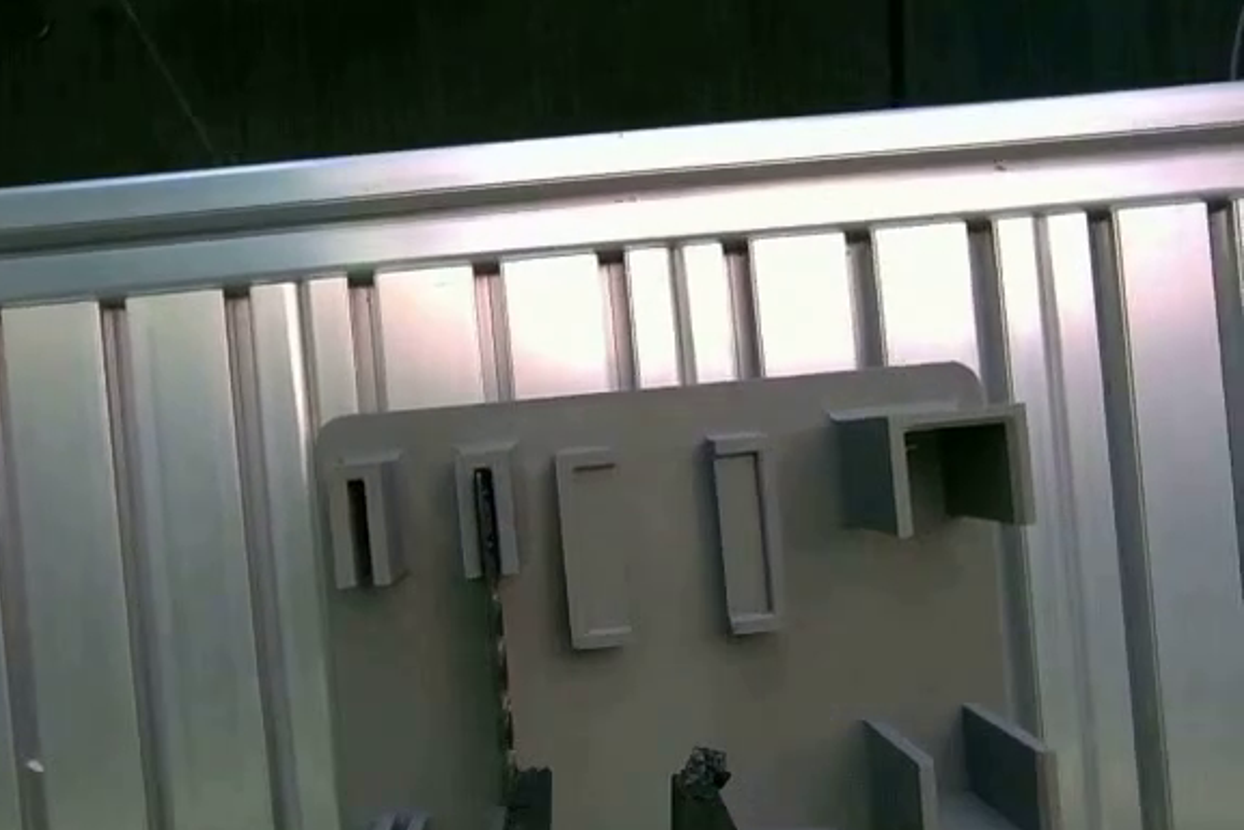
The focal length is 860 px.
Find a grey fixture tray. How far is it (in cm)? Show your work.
Pixel: (753, 568)
Endpoints: (336, 693), (1001, 635)
Apparent size = sqrt((1001 - 336)^2 + (693 - 635)^2) = 668 px
Actual size: about 20.9 cm
Depth = focal length * actual size / apparent size = 860 * 20.9 / 668 = 26.9 cm
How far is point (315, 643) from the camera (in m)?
0.27
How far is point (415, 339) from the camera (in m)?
0.27
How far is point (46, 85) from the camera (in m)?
1.06
